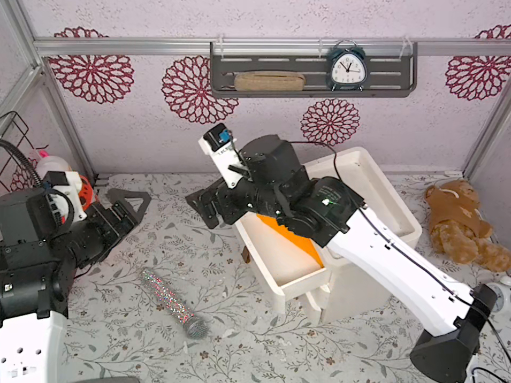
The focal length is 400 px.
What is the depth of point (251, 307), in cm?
95.9
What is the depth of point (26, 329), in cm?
42.7
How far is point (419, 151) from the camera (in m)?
1.236
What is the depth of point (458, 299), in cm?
47.8
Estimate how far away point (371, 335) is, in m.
0.913
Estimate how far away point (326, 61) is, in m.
0.959
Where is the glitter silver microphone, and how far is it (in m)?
(197, 328), 0.875 m
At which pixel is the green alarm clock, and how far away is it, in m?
(348, 64), 0.916 m
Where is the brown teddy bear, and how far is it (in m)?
(458, 232), 0.976 m
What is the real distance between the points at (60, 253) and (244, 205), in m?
0.265
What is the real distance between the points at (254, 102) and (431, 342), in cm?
78.6
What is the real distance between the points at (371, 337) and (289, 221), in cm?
52.4
